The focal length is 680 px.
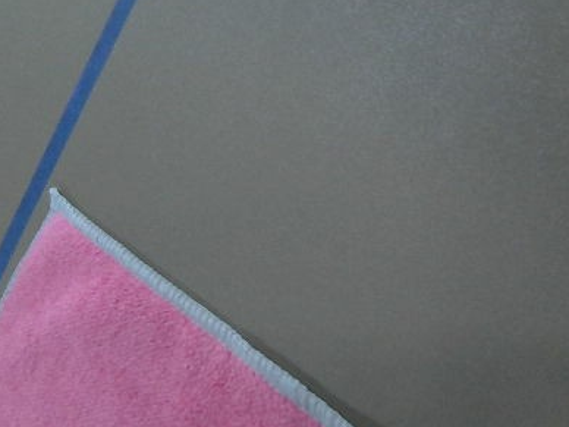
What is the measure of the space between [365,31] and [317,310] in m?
0.09

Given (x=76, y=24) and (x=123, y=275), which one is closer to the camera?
(x=123, y=275)

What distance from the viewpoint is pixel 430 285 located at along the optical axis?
0.20 metres

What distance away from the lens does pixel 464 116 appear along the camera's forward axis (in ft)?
0.66

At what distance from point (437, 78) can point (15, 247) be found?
0.660 ft

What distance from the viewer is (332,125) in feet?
0.74

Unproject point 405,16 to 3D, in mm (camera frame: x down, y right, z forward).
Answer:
(-63, 39, 218)

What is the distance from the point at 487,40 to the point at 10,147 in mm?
222

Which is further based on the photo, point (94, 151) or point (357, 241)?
point (94, 151)

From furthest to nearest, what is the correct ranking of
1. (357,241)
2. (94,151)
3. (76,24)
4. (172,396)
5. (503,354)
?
(76,24) → (94,151) → (172,396) → (357,241) → (503,354)

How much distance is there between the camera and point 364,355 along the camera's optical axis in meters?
0.20

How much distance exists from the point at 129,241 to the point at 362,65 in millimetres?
114

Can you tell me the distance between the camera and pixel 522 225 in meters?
0.18

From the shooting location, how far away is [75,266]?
0.920 ft

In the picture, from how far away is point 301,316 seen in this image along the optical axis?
0.719ft

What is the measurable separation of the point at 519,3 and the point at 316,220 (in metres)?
0.09

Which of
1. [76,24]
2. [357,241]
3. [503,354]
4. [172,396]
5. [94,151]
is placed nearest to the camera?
[503,354]

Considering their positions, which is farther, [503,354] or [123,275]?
[123,275]

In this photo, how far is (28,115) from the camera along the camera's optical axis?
12.59 inches

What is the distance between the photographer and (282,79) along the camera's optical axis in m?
0.24

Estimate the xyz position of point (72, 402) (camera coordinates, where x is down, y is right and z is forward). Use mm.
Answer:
(73, -81, 265)

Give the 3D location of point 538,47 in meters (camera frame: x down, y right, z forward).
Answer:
(-0.047, 0.073, 0.191)
